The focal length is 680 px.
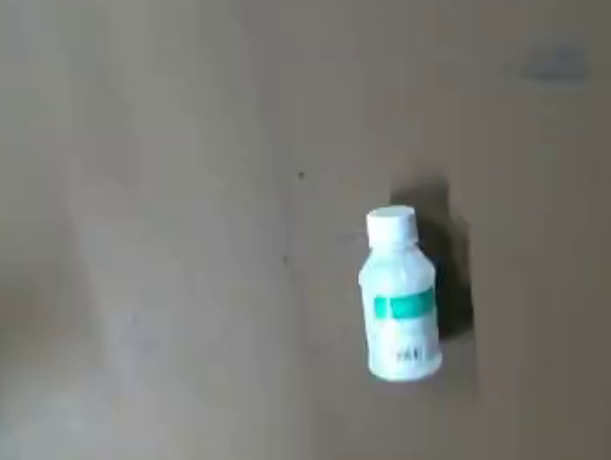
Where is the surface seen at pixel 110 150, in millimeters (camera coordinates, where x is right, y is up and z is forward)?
(-123, 50, 434)

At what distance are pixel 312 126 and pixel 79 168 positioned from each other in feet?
0.505

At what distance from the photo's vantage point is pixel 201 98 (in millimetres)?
417

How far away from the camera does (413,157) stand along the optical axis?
1.332 feet

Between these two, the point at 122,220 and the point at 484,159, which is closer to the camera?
the point at 484,159

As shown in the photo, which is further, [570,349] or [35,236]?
[35,236]

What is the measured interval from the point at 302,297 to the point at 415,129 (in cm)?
12.9

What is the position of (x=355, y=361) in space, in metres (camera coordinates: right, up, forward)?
(0.034, -0.088, 0.445)

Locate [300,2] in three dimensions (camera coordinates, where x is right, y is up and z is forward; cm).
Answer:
(-0.3, 13.1, 39.4)

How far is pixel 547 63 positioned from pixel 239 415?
0.992 ft

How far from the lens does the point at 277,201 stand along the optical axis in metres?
0.426

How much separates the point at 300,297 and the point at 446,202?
0.112m

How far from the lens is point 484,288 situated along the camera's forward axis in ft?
1.375

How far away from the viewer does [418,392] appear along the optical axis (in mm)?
443

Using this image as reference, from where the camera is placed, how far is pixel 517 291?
41.6 centimetres

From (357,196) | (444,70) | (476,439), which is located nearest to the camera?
(444,70)

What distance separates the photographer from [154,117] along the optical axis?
42.4 cm

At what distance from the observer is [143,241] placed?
1.465ft

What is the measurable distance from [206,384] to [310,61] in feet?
0.745

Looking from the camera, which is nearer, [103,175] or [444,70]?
[444,70]

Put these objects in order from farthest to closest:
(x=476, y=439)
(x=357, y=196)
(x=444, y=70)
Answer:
(x=476, y=439), (x=357, y=196), (x=444, y=70)

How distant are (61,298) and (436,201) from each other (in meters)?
0.261

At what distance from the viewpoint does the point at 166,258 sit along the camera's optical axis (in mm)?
447
